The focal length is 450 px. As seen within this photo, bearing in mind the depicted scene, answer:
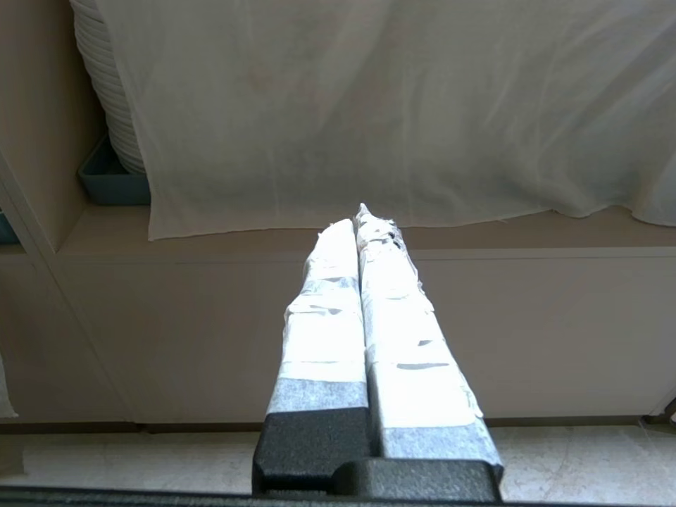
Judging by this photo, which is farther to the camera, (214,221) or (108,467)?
(108,467)

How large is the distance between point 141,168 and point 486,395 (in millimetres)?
546

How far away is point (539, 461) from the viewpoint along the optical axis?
0.69m

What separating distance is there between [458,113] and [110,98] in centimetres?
36.3

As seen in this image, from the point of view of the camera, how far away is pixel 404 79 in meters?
0.44

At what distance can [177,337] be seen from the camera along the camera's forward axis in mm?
546

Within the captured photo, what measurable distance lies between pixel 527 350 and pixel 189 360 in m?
0.43

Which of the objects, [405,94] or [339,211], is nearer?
[405,94]

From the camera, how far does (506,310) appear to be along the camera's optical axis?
53.3cm

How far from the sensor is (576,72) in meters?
0.45

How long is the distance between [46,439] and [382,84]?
0.75m

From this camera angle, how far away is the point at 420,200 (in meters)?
0.50

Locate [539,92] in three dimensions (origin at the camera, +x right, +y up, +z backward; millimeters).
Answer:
(202, 161, -460)

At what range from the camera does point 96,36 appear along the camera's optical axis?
0.43 metres

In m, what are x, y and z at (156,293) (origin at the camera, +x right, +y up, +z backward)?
(-0.203, -0.045, -0.497)

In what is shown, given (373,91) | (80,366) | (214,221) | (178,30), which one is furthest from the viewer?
(80,366)

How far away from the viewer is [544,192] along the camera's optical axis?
0.50 metres

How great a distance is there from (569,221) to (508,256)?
3.57 inches

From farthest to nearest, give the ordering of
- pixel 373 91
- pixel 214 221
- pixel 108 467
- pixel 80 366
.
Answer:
pixel 108 467 → pixel 80 366 → pixel 214 221 → pixel 373 91

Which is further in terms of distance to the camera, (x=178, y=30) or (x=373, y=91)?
(x=373, y=91)

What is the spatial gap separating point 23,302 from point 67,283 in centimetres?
6.8

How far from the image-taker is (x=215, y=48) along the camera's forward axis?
41.6 cm

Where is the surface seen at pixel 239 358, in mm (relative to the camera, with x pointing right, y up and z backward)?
(-127, -134, -574)
